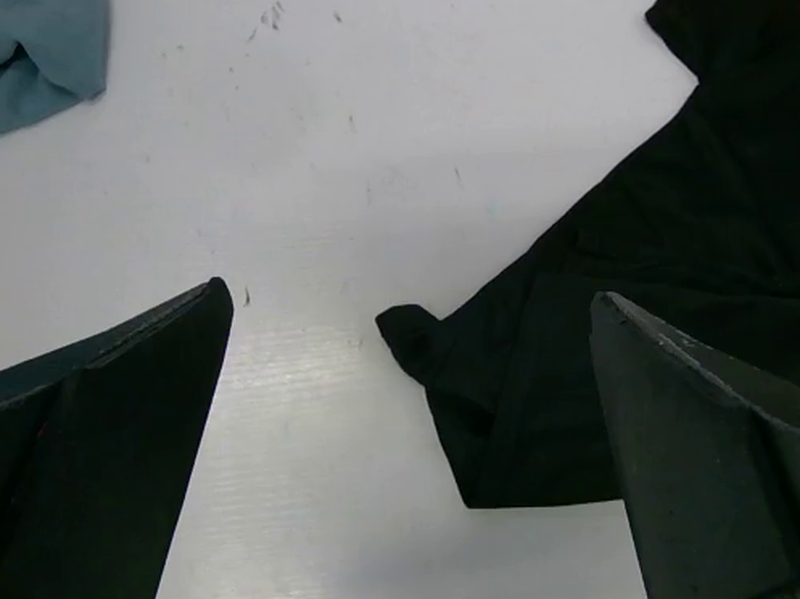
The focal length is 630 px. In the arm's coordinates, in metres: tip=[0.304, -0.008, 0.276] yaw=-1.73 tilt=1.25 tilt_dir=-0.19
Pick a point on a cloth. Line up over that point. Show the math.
Cloth: at (778, 224)
Going straight down, the gripper lands at: (381, 405)
Gap right in the picture ≈ 0.285 m
Gap up in the picture ≈ 0.133 m
Picture right, in the arm's axes = (cos(yaw), sin(yaw)) = (cos(-1.73), sin(-1.73)) = (-0.159, -0.987)
Picture up, in the arm's axes = (-sin(yaw), cos(yaw)) = (0.987, -0.159)
Move = gap right × picture right + gap up × picture up = 0.285 × (-0.159, -0.987) + 0.133 × (0.987, -0.159) = (0.086, -0.302) m
Goal = tip + move = (0.304, -0.008) + (0.086, -0.302) = (0.390, -0.310) m
Length of the move = √(0.086² + (-0.302)²) = 0.314 m
Lined up before moving (within 0.02 m)? 0.314 ≥ 0.02, so no
